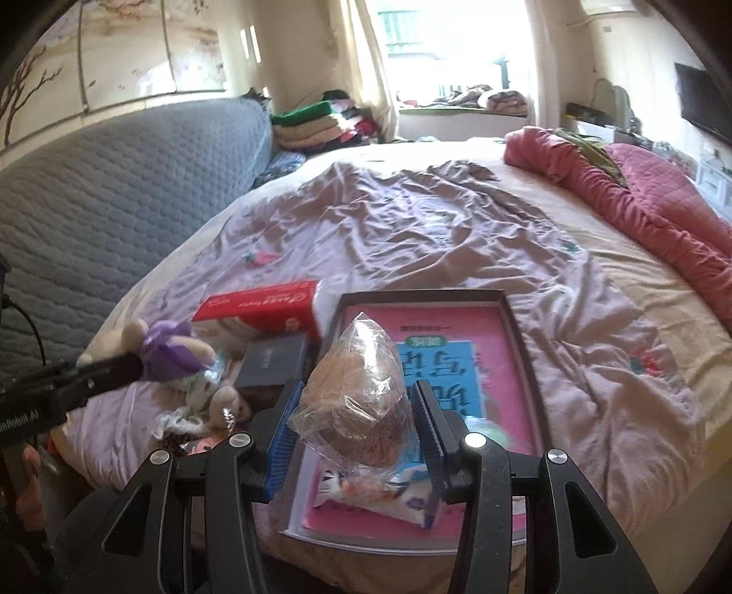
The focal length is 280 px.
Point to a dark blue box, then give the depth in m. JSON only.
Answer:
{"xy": [272, 366], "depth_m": 0.274}

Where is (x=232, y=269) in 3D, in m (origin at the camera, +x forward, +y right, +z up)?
(0.569, -0.280, 0.095)

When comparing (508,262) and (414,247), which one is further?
(414,247)

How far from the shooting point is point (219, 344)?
0.33m

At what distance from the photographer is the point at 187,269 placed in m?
0.61

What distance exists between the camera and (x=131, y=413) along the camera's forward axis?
0.29 m

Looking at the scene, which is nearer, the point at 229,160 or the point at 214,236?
the point at 214,236

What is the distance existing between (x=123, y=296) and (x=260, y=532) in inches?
28.65

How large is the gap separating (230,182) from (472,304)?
1230 mm

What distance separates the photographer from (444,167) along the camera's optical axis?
0.79 m

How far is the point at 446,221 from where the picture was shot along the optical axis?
59.1cm

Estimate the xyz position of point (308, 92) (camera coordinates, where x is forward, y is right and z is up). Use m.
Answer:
(2.064, -0.500, 2.116)

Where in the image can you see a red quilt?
(641, 206)

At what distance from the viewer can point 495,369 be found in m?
0.29

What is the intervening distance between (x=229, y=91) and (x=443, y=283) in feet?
6.70

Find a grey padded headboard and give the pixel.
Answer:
(115, 192)

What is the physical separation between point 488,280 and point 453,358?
0.560 feet

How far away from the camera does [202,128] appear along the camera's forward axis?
927 millimetres

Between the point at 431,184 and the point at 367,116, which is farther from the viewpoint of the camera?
the point at 367,116

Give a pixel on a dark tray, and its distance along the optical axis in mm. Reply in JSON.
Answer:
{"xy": [517, 338], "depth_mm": 291}

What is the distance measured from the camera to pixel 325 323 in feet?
1.09

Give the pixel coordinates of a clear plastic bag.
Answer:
[357,398]
